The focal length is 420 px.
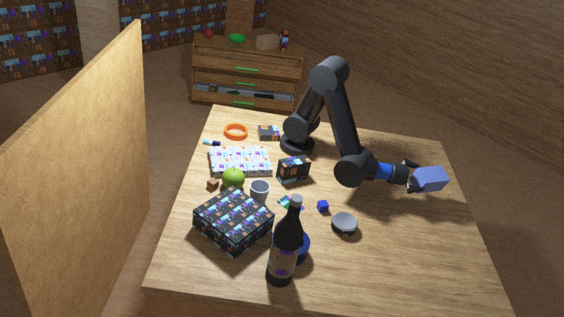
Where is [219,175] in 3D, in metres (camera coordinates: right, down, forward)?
(-0.218, 0.061, 1.469)

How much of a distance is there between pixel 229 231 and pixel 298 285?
24.6 centimetres

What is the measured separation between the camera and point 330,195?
148.7 centimetres

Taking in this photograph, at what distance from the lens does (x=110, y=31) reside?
2.636 meters

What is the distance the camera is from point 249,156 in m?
1.548

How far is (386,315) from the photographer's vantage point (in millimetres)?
1129

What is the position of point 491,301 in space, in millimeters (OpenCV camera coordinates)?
(613, 418, 1221)

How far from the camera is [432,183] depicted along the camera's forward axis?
143.8 centimetres

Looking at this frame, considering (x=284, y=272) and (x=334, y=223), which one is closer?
(x=284, y=272)

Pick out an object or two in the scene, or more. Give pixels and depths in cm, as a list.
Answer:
- bottle (285, 245): 104.5 cm
- bin (430, 178): 144.0 cm
- box (293, 168): 147.2 cm
- cup (259, 187): 139.1 cm

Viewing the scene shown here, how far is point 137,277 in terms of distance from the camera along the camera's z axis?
194.0 cm

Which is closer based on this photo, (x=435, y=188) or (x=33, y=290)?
(x=33, y=290)

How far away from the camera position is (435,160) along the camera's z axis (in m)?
1.778

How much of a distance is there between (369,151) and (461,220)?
0.420 meters

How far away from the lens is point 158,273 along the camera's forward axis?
1125mm

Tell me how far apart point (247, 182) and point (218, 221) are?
287 mm

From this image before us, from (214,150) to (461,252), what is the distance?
921mm

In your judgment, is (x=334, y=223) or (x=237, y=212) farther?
(x=334, y=223)
